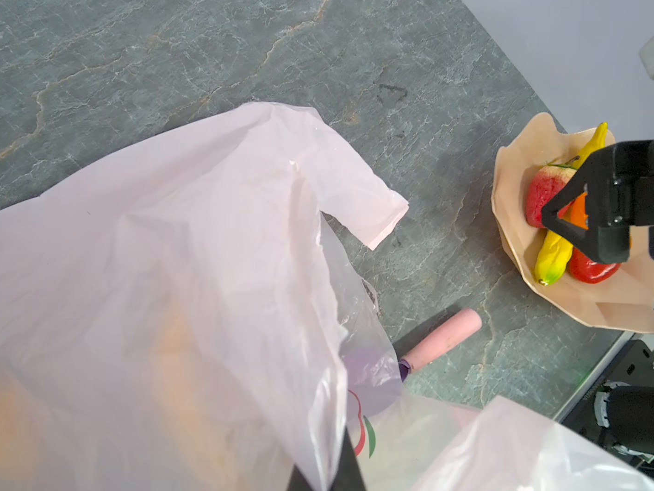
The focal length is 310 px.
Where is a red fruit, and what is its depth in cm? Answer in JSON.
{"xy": [552, 177], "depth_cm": 36.1}
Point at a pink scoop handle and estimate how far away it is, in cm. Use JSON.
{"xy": [466, 322], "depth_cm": 32.8}
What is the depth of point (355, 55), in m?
0.43
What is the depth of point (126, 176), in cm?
29.9
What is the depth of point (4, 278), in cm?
26.4
